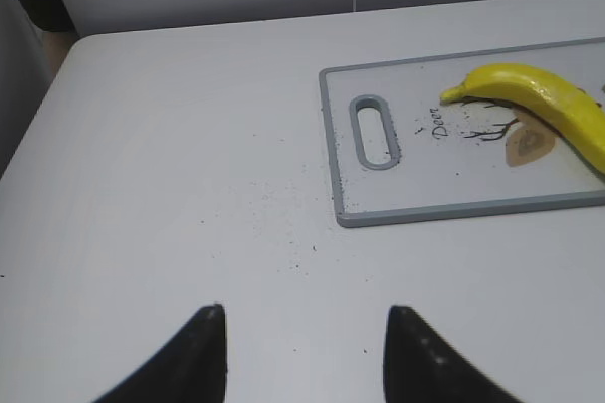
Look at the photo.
> What advance is still needed to bring the fingertips level with the cutting board near 454,209 in cm?
Something like 29.0 cm.
> From the jaws, how far left or right is the plastic banana near 545,96 in cm?
Roughly 22.3 cm right.
> Along the tool's pointing axis, how far past the tip is the plastic banana near 545,96 in cm?
That'd be 36.3 cm.
> gripper to the cutting board near 454,209: go left or go right?
Right, that's it.
> Work out whether, in its camera frame, the gripper shifts up or down to point straight at the plastic banana near 545,96.
I'd say up.
